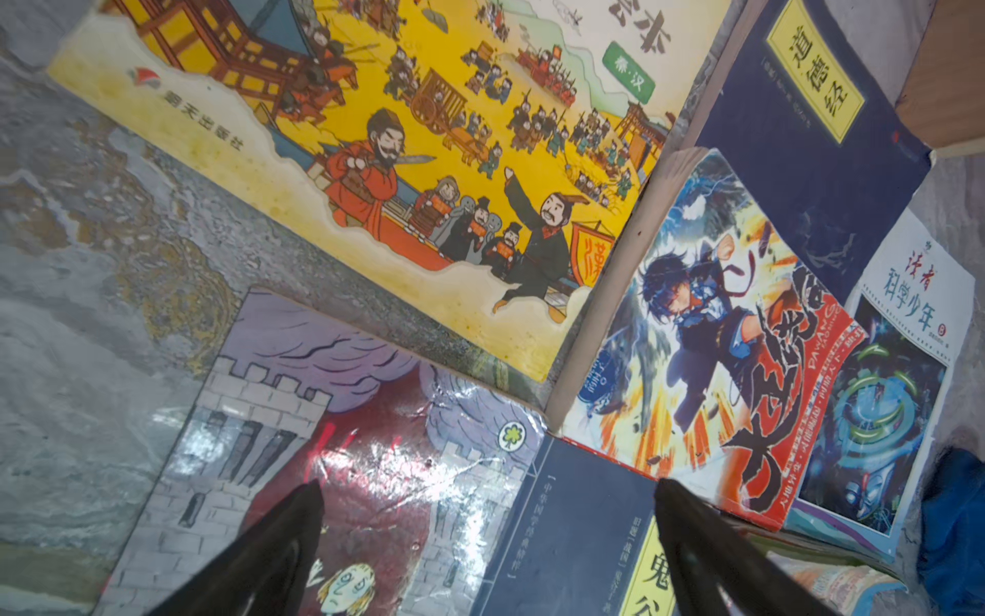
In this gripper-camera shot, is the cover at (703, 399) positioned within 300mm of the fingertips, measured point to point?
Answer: Yes
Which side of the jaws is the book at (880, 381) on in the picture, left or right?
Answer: right
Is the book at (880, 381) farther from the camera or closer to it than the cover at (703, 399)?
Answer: farther
